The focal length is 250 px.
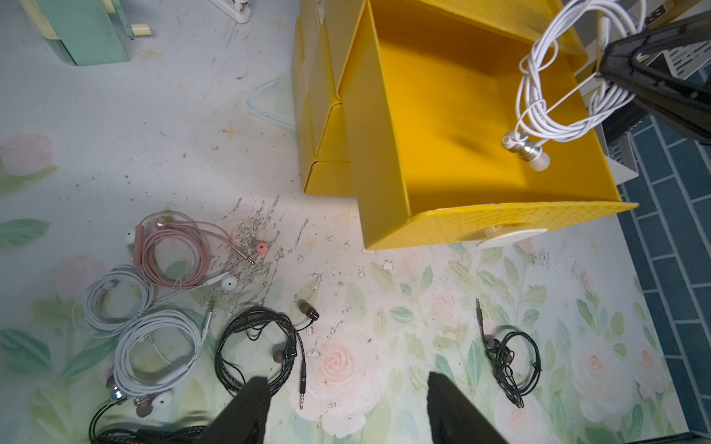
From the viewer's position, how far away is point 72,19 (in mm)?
251

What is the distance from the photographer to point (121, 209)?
0.257 m

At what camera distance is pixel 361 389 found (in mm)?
283

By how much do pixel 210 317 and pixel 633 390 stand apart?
2.227 ft

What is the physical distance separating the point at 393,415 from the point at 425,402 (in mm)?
44

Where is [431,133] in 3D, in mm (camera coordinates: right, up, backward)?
(68, 80, -203)

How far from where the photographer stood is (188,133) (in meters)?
0.302

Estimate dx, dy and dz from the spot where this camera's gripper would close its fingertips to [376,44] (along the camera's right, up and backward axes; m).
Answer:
(0.015, 0.147, -0.038)

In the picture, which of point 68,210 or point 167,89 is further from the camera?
point 167,89

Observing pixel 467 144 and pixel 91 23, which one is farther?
pixel 91 23

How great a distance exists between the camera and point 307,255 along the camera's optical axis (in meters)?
0.306

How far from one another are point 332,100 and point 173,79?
0.257m

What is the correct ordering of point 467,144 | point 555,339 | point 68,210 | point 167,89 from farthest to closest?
point 555,339 → point 167,89 → point 68,210 → point 467,144

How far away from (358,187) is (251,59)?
1.054 feet

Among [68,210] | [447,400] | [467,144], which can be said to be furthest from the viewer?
[68,210]

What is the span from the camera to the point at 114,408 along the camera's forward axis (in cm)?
21.4

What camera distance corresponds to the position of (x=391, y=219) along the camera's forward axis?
130 mm

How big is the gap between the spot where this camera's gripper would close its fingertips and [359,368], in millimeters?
214

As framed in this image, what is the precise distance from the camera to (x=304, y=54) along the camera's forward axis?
28.2 centimetres

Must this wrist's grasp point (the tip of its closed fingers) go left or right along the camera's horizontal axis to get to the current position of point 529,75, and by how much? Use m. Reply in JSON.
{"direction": "right", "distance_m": 0.108}

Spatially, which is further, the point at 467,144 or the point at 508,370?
the point at 508,370

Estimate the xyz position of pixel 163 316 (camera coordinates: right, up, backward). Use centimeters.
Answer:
(-18.0, -7.1, -24.3)

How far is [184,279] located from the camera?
0.845ft

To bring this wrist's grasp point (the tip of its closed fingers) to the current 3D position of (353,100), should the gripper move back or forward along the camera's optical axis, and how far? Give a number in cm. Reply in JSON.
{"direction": "forward", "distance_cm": 7.0}

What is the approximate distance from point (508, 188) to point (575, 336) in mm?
373

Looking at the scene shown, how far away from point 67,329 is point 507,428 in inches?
19.72

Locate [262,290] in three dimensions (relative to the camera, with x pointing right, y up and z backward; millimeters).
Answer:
(-95, -55, -279)
